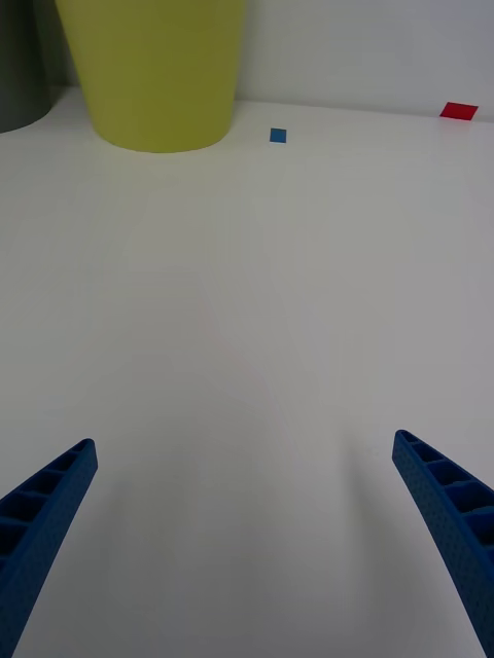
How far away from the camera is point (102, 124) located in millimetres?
412

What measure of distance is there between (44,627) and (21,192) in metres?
0.33

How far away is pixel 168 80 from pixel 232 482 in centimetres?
35.2

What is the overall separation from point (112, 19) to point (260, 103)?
245 mm

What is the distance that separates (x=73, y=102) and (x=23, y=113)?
8.3 cm

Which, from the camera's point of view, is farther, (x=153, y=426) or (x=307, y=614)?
(x=153, y=426)

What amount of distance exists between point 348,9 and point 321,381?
0.47 metres

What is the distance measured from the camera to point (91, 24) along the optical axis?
1.098 ft

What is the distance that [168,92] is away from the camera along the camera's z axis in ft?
1.22

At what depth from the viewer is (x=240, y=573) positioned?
17.0 centimetres

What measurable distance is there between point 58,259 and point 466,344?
0.957 ft

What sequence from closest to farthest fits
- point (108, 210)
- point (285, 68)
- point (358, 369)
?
point (358, 369)
point (108, 210)
point (285, 68)

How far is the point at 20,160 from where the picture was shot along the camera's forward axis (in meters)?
0.39

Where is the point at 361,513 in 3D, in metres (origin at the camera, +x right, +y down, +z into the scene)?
(0.056, 0.086, 0.189)

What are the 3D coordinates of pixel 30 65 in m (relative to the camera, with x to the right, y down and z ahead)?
(-0.221, -0.278, 0.416)

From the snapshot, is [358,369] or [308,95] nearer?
[358,369]

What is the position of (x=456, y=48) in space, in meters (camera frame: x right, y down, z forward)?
(0.261, -0.346, 0.488)

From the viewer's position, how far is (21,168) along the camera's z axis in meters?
0.38

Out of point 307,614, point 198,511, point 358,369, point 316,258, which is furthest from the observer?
point 316,258

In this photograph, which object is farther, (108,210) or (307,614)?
(108,210)

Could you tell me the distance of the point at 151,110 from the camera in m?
0.38

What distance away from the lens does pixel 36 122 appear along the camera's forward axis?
1.464 feet

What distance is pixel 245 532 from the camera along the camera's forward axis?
0.18 m
